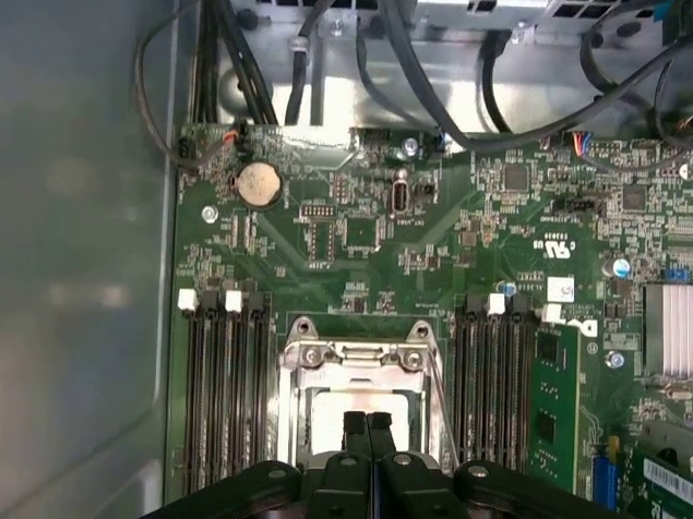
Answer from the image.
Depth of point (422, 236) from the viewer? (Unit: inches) 8.1
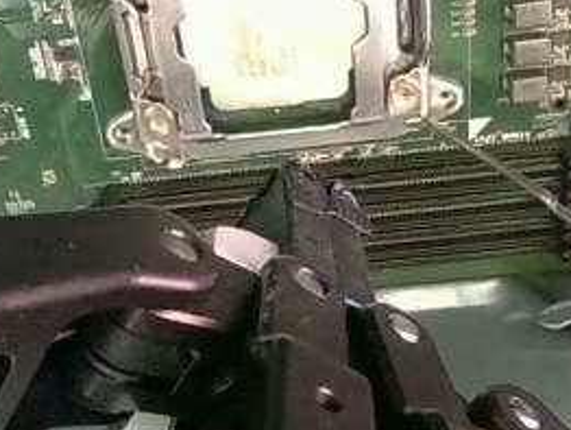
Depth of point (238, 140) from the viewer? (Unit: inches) 9.9
